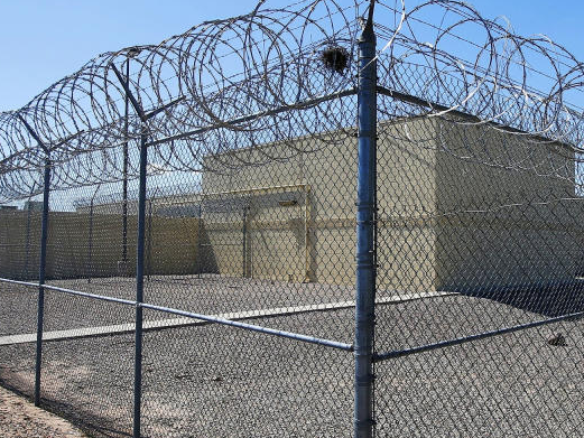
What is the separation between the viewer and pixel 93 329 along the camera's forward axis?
11.4 meters

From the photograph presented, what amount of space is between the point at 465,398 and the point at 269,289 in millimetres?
9820

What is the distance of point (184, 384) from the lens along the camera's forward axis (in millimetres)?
7613

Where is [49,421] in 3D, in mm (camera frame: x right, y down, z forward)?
(-2278, 1940, 5997)

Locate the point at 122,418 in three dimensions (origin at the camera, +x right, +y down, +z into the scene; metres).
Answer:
(-1.63, 1.95, 6.05)

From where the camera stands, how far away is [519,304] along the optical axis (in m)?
13.4

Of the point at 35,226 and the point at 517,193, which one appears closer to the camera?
the point at 517,193

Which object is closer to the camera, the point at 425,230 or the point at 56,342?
the point at 56,342

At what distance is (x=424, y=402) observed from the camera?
6233mm

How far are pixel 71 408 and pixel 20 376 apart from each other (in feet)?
6.09

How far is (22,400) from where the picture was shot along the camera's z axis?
22.3 feet

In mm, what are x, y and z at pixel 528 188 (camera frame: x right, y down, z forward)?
(5842, -762, 14531)

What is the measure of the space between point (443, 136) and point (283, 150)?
1.37m

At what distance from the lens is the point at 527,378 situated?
7.50m

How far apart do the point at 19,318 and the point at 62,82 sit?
9.48m

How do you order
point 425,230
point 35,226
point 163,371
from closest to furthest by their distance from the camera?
1. point 163,371
2. point 425,230
3. point 35,226

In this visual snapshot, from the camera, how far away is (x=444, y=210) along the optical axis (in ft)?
43.9

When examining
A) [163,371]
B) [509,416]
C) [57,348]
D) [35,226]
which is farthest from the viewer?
[35,226]

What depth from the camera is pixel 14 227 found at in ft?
68.9

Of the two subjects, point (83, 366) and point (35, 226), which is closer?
point (83, 366)

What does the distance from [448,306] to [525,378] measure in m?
4.63

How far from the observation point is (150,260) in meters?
15.2

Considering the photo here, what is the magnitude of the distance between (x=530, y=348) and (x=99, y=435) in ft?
23.0
